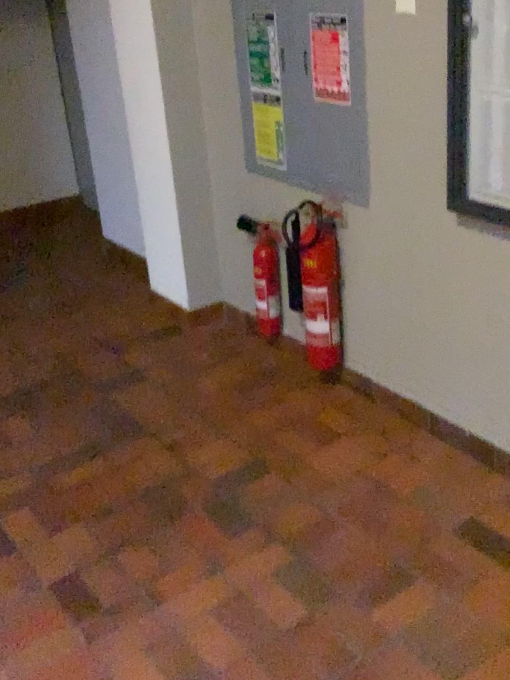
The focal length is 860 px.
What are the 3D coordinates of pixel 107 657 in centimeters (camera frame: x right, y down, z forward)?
(-37, 81, 232)

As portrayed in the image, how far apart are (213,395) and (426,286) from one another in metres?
1.04

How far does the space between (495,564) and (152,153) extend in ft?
7.71

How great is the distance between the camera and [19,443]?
10.8 feet

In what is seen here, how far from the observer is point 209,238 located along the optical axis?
3.98 m

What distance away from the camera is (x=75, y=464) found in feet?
10.3

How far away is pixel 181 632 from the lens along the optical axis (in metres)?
2.37

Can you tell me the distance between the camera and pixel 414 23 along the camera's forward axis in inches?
99.0

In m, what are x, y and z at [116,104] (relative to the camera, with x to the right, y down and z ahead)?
(-0.72, -1.21, 4.42)

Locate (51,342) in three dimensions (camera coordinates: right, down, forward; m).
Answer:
(-0.95, 0.01, 4.11)

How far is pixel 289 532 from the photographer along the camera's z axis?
2689 mm

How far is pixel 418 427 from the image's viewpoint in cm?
312

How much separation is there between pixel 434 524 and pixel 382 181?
1.13m

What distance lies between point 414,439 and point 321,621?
897mm

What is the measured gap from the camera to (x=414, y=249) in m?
2.87

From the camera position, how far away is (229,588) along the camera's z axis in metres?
2.50

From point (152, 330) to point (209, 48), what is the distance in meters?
1.33
